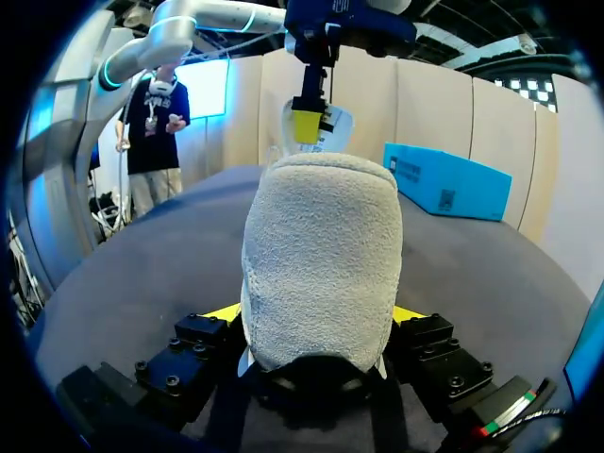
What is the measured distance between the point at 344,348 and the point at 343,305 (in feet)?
0.058

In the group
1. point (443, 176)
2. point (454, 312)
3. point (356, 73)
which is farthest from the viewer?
point (356, 73)

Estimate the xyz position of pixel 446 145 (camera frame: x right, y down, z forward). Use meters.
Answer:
(1.266, -0.832, 1.478)

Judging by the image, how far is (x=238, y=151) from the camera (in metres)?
1.822

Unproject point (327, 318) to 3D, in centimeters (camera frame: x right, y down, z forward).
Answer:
(0.4, 3.1, 6.7)

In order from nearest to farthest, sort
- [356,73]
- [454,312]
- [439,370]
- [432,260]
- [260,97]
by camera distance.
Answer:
[439,370] < [454,312] < [432,260] < [356,73] < [260,97]

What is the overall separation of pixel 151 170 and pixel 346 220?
1233mm

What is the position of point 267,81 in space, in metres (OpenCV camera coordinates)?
(-0.467, -1.469, 1.492)

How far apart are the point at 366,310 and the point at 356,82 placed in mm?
1848

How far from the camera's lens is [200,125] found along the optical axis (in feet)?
5.202

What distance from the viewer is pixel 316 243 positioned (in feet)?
0.229

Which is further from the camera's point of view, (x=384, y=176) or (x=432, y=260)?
(x=432, y=260)

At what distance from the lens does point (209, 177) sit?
25.23 inches

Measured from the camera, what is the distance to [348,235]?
0.070 m

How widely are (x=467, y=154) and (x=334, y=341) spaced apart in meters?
2.172

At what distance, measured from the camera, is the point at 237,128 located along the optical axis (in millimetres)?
1715

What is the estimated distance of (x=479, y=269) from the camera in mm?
203

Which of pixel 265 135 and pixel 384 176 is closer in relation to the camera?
pixel 384 176

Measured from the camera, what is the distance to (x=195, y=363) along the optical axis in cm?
5.4

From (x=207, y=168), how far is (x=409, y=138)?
6.789ft

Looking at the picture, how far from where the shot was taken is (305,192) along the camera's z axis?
0.070 metres

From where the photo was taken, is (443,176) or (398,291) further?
(443,176)

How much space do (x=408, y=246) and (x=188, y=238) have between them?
0.316 m
